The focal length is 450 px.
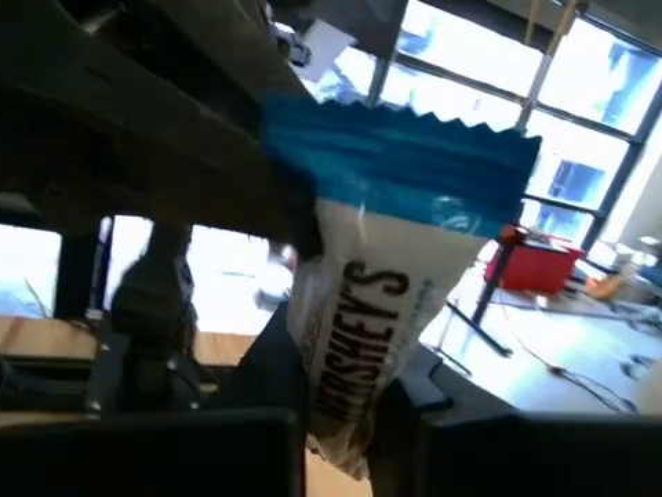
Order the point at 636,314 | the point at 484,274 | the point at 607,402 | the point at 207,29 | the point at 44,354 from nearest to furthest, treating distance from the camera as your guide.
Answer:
the point at 207,29, the point at 44,354, the point at 607,402, the point at 484,274, the point at 636,314

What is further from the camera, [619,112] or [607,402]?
[619,112]

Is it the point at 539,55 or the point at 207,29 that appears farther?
the point at 539,55

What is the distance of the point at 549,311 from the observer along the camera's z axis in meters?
4.216

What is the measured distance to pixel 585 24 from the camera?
387.4cm

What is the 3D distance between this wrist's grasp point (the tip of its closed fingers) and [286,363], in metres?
0.037

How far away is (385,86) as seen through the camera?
3645 millimetres

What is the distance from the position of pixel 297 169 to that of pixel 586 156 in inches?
198.34

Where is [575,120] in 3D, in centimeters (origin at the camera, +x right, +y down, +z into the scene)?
(220.8, -115.7, 420.8)

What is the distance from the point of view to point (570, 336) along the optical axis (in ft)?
12.621

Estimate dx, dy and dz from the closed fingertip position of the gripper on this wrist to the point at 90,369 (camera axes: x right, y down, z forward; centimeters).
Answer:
(-28.8, 12.5, 39.8)

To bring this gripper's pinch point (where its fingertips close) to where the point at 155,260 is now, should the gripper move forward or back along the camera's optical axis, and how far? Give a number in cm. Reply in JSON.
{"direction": "forward", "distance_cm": 33.8}

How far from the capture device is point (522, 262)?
4.121m

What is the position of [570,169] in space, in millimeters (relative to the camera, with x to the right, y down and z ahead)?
(2259, -752, 4404)

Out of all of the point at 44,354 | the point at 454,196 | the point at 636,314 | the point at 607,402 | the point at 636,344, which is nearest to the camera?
the point at 454,196

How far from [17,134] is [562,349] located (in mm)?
3952

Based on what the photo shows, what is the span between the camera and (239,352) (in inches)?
25.61

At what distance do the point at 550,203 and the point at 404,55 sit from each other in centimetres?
205.7

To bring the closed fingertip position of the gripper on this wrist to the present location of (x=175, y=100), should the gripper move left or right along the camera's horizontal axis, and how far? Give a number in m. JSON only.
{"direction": "left", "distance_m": 0.029}

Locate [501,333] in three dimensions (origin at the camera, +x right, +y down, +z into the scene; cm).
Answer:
(127.7, 64.2, 347.4)

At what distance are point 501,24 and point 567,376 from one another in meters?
2.691

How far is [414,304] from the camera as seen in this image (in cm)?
6.4

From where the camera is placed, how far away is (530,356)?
3.243 metres

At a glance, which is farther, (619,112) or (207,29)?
(619,112)

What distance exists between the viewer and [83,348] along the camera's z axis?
21.86 inches

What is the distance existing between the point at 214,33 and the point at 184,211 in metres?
0.035

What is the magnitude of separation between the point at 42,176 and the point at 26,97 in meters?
0.019
